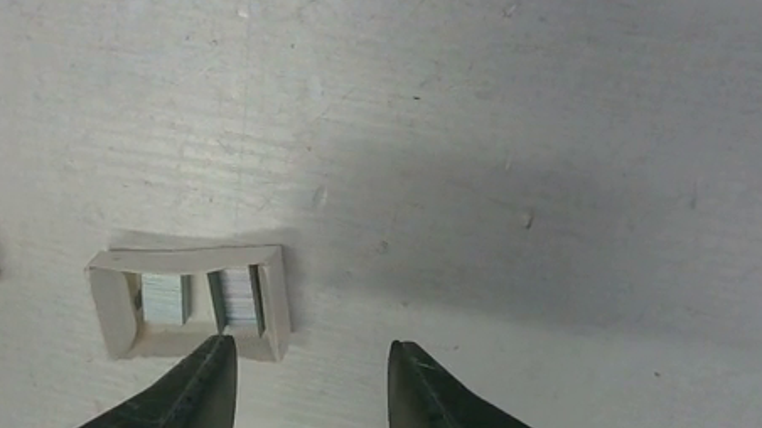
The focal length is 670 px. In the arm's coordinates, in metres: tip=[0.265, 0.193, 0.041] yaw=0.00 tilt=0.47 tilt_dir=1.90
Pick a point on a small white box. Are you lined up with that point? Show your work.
Small white box: at (115, 272)
Spot straight below the gripper: (335, 280)
Offset right in the image ≈ -0.063 m
Offset up in the image ≈ 0.000 m
Image right, in the arm's axes = (cos(yaw), sin(yaw)) = (cos(0.00), sin(0.00)) = (1.000, 0.000)
Image up, in the arm's axes = (-sin(yaw), cos(yaw)) = (0.000, 1.000)
Move = offset right × image right + offset up × image up = -0.063 × (1.000, 0.000) + 0.000 × (0.000, 1.000) = (-0.063, 0.000) m
Target = tip + move = (0.265, 0.193) + (-0.063, 0.000) = (0.202, 0.193) m
Distance to move = √((-0.063)² + 0.000²) = 0.063 m
Lined up (within 0.02 m)? 0.063 ≥ 0.02, so no
